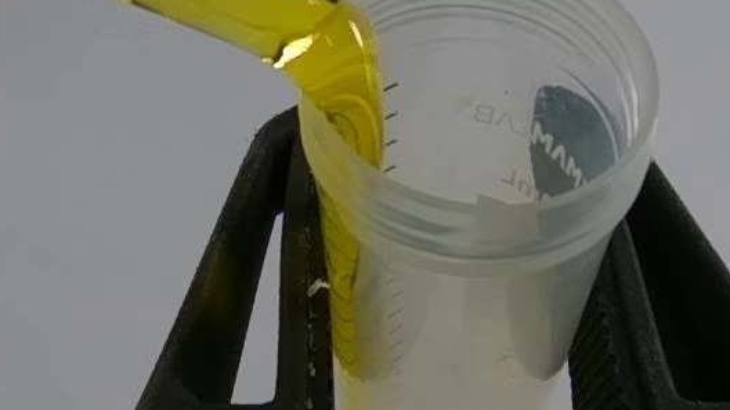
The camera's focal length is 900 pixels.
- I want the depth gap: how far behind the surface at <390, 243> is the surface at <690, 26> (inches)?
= 10.4
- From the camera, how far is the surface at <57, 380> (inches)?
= 12.9
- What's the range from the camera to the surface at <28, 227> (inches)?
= 13.6
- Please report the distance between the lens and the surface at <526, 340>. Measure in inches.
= 5.2
